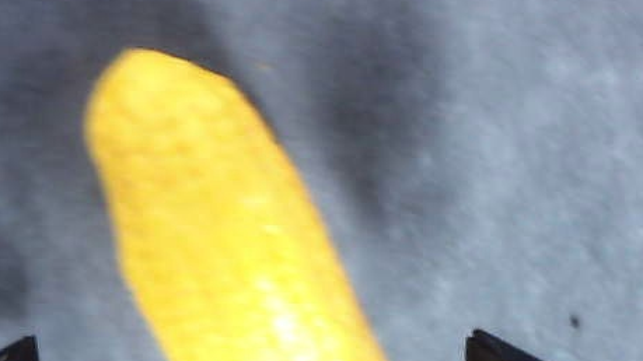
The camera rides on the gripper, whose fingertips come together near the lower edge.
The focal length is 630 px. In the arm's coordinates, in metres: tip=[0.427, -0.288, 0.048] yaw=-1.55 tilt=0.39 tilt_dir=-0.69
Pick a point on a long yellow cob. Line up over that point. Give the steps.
Long yellow cob: pixel (258, 337)
Spot straight below the gripper: (253, 354)
Gap right in the image ≈ -0.001 m
Gap up in the image ≈ 0.006 m
Image right, in the arm's axes = (cos(yaw), sin(yaw)) = (cos(-1.55), sin(-1.55)) = (0.021, -1.000)
Image up, in the arm's axes = (-sin(yaw), cos(yaw)) = (1.000, 0.021)
Move = gap right × image right + gap up × image up = -0.001 × (0.021, -1.000) + 0.006 × (1.000, 0.021) = (0.006, 0.001) m
New position = tip + move = (0.427, -0.288) + (0.006, 0.001) = (0.433, -0.287) m
Distance to move = √(0.006² + 0.001²) = 0.006 m
Lined up already (within 0.02 m)? 0.006 < 0.02, so yes
